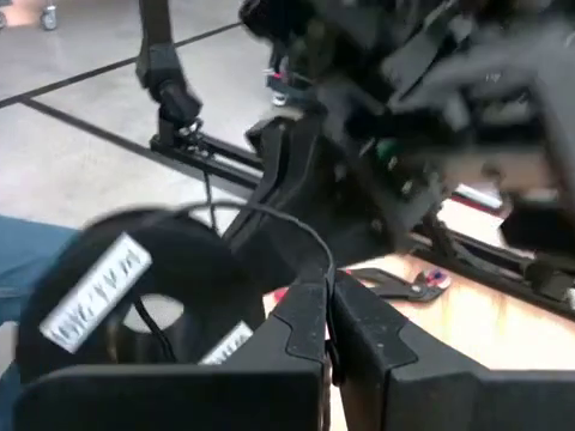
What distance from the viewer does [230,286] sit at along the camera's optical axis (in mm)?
140

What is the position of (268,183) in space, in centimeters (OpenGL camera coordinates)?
(-0.8, 1.3, -16.0)

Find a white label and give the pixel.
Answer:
(97,293)

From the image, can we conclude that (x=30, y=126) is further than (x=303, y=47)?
Yes

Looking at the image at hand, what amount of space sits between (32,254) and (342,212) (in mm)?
631

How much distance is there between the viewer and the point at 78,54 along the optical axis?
8.700 ft

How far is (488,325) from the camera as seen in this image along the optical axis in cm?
48.7

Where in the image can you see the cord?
(332, 266)

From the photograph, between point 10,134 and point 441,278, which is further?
point 10,134

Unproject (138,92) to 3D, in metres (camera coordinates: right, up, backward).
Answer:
(-0.913, 0.752, -2.377)

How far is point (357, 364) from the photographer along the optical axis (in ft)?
0.243

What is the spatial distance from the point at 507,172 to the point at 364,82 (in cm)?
6.6

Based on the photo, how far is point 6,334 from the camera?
1092mm

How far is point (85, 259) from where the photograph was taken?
0.131 metres

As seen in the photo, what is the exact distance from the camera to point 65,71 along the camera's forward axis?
2.432m

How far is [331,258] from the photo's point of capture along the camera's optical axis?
5.67 inches

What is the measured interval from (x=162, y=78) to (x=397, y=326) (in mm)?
565

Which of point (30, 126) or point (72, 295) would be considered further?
point (30, 126)

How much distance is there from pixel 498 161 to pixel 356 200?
0.051 metres
